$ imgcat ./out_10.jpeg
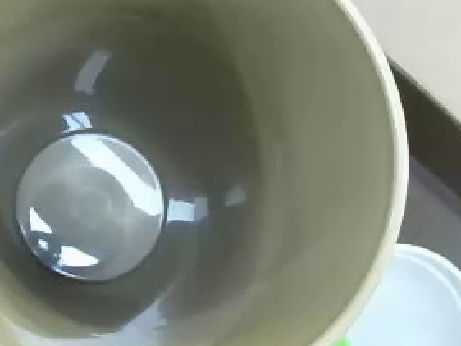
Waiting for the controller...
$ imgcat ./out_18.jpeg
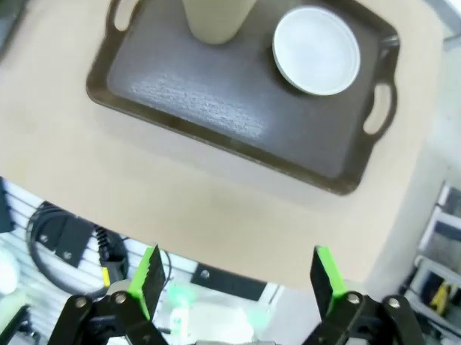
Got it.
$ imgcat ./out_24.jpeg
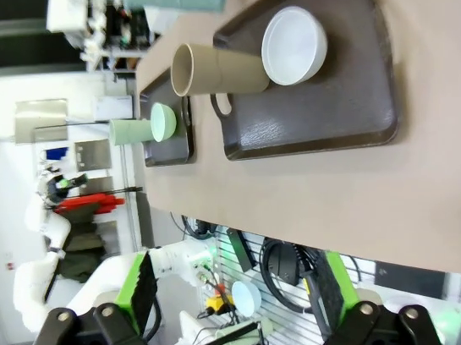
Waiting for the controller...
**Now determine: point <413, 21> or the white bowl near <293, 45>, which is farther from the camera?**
white bowl near <293, 45>

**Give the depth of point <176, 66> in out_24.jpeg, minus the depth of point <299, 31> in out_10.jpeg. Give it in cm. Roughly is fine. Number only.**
40

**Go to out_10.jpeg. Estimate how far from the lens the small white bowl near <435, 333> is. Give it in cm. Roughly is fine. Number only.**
25

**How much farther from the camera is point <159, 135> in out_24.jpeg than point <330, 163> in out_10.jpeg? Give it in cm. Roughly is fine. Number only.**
77

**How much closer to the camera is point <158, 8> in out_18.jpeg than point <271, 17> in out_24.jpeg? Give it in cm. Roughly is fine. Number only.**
20

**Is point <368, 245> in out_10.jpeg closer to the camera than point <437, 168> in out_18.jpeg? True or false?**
true

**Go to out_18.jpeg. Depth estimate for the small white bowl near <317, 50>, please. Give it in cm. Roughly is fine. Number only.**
34

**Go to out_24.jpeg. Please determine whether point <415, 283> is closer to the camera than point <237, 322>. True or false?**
true

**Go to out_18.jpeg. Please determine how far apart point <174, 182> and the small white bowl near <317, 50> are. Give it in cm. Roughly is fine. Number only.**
27

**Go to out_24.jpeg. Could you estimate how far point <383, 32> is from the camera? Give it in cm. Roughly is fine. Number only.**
34

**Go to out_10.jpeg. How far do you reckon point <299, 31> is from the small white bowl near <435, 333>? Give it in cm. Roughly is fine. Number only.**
18

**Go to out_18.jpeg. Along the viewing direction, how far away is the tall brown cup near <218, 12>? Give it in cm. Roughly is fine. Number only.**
22

